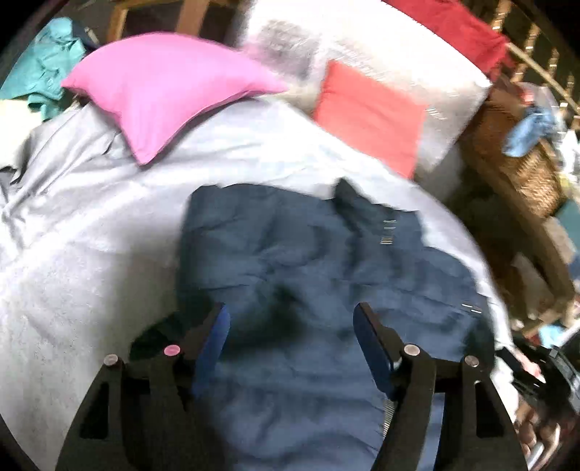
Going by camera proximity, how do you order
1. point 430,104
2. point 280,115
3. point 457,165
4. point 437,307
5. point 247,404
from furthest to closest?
point 457,165 → point 430,104 → point 280,115 → point 437,307 → point 247,404

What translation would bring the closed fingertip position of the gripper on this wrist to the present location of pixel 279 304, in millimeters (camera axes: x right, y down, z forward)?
(-10, 18, 74)

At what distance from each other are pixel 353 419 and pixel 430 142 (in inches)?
38.92

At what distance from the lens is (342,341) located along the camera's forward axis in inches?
7.77

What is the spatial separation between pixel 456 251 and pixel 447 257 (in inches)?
7.31

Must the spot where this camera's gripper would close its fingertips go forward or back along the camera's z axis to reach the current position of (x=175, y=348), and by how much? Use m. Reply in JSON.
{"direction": "back", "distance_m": 0.062}

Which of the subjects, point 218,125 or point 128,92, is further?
point 218,125

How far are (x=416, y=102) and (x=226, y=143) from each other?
749mm

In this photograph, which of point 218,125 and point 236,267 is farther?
point 218,125

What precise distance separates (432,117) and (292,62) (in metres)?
0.589

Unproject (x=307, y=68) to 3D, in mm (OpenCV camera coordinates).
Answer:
(65, -661, 623)

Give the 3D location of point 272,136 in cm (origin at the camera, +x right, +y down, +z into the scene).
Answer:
(-3.5, -22.9, 41.4)

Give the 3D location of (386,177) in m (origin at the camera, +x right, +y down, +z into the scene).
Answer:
(0.269, -0.198, 0.562)

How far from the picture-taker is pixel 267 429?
0.432 feet

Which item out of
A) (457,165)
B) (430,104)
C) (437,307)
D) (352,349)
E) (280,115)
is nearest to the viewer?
(352,349)

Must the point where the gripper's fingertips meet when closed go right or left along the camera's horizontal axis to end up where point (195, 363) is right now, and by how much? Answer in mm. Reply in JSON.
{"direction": "left", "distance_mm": 32}

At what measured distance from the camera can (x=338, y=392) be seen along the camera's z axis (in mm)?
171

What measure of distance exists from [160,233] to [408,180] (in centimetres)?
75.6

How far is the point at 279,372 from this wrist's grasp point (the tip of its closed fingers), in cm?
8.3

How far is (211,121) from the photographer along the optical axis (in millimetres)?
371

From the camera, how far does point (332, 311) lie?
20.6 centimetres

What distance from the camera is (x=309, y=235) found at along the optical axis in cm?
26.1

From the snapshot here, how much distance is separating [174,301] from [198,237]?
0.069 metres

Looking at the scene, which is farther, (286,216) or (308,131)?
(308,131)

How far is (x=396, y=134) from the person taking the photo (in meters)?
0.636

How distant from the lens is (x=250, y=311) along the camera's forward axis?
193mm

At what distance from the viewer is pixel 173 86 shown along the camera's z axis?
0.761ft
